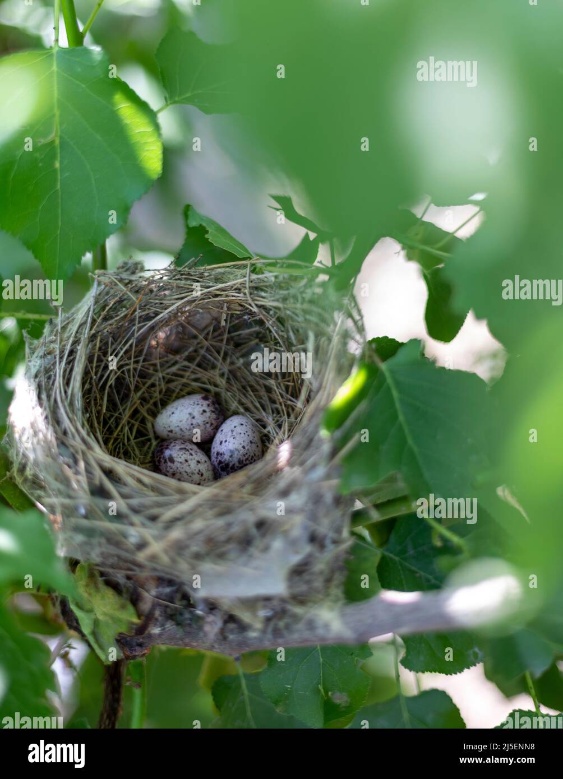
(1) How far do you reckon the spot at (74,473) is from the green leaf at (420,427)?
Solution: 3.9 inches
(2) From the camera, how far is the green leaf at (420,427)?
Solution: 9.3 inches
(3) How far is the spot at (276,532) away from the spot at (162,631)?
Solution: 1.7 inches
(4) Estimate the camera's range to the spot at (17,191).
Solution: 9.7 inches
